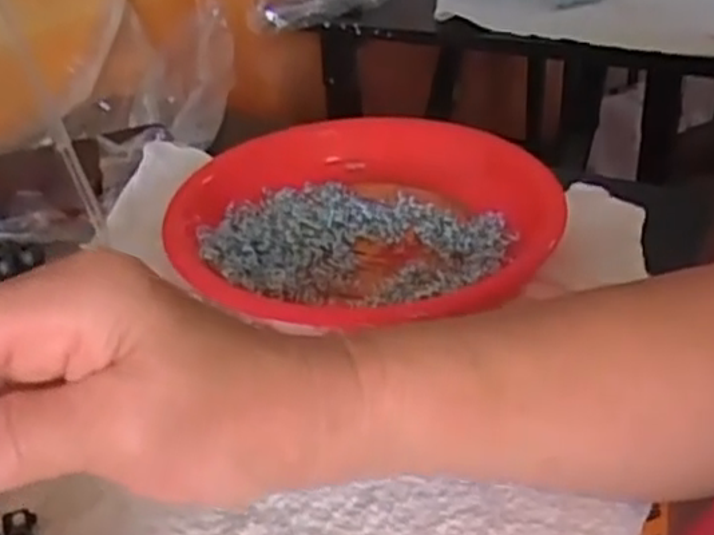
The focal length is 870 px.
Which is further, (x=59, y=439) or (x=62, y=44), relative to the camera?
(x=62, y=44)

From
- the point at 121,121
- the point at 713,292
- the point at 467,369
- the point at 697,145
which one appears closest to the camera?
the point at 467,369

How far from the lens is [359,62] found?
3.076 ft

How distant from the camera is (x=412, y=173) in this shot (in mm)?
584

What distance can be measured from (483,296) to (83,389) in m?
0.252

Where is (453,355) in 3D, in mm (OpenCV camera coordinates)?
(31, 28, 280)

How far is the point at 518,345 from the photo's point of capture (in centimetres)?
29.6

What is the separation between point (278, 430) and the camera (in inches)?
9.54

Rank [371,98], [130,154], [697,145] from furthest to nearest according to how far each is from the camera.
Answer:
[697,145], [371,98], [130,154]

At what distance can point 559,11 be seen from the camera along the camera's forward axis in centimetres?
86.7

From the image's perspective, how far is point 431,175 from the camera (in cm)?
57.5

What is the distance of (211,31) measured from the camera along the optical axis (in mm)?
699

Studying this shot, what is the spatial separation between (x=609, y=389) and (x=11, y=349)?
0.190m

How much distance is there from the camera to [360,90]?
0.999 m

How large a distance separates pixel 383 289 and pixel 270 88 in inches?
38.36

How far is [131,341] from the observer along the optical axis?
0.225 meters

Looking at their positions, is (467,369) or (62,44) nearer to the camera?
(467,369)

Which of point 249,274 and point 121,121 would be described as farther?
point 121,121

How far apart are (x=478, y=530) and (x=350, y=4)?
667 millimetres

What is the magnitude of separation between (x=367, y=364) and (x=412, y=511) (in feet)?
0.343

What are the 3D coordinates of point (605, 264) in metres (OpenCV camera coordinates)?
(0.144, -0.002, 0.500)

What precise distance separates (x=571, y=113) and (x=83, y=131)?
20.41 inches

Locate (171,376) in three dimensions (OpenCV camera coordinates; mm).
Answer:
(-47, 28, 224)
